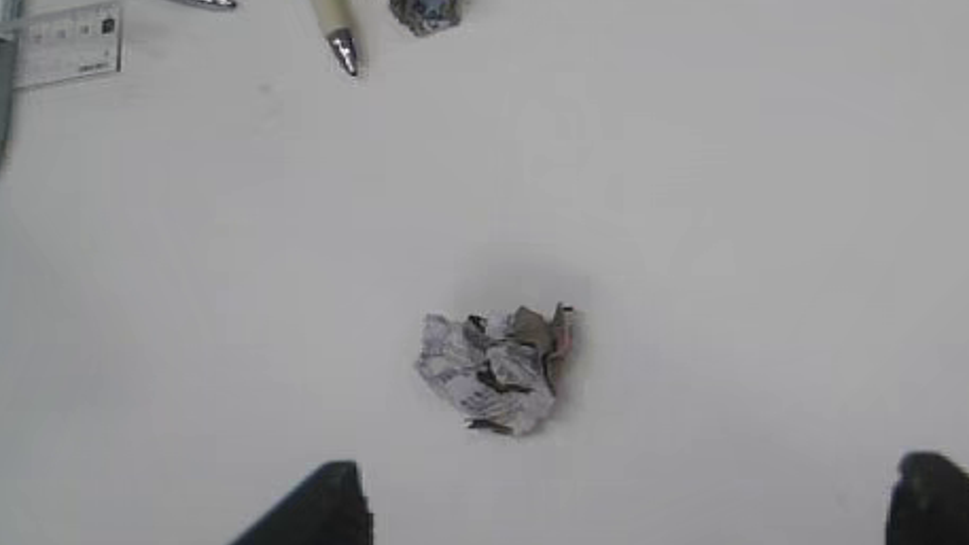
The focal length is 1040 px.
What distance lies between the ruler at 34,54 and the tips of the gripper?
36.6 cm.
